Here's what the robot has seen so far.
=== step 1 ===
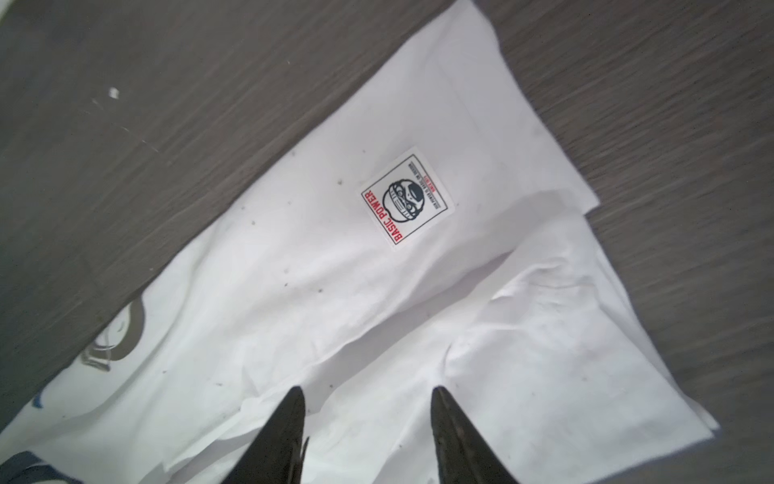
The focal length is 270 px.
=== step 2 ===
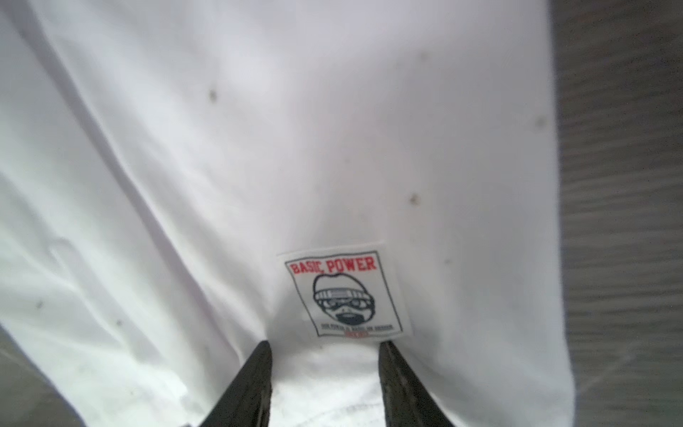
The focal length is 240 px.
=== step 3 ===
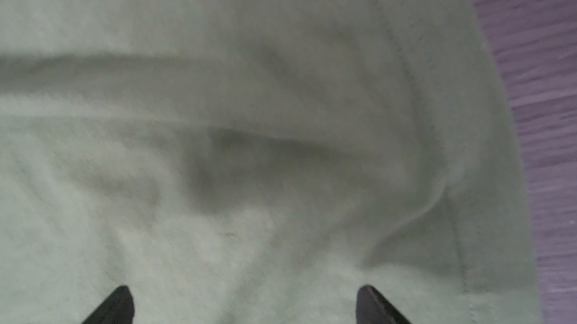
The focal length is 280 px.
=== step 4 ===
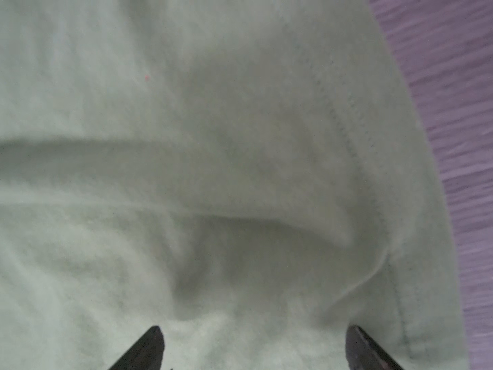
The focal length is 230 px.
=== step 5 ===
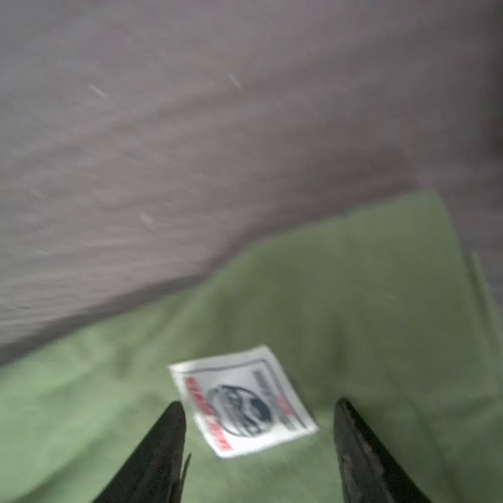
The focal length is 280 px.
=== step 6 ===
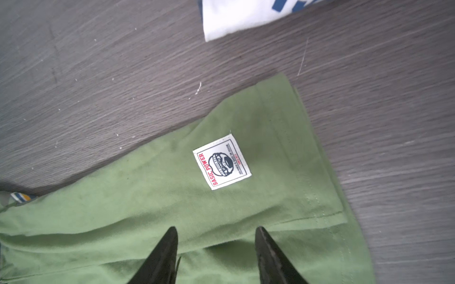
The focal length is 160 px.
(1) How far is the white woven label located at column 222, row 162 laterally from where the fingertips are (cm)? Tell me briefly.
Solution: Roughly 0.3 centimetres to the right.
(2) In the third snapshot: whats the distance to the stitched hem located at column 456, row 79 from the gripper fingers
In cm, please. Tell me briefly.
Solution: Around 9.5 centimetres, I'd say.
